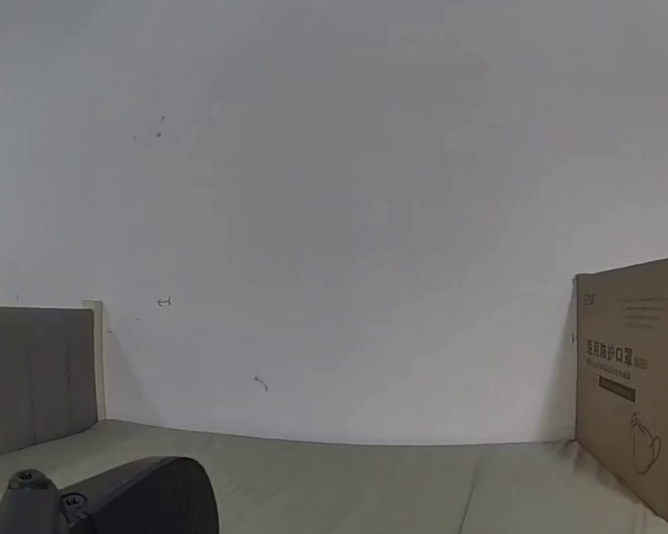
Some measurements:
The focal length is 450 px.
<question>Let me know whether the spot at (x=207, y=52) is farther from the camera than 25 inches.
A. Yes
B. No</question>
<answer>A</answer>
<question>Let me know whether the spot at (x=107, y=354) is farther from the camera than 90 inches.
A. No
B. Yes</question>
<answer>A</answer>
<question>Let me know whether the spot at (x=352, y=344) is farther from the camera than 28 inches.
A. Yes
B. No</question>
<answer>A</answer>
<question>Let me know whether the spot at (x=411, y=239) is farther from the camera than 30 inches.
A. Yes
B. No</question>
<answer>A</answer>
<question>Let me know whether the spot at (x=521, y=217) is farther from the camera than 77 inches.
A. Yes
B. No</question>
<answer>B</answer>
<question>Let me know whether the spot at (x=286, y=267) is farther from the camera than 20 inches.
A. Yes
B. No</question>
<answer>A</answer>
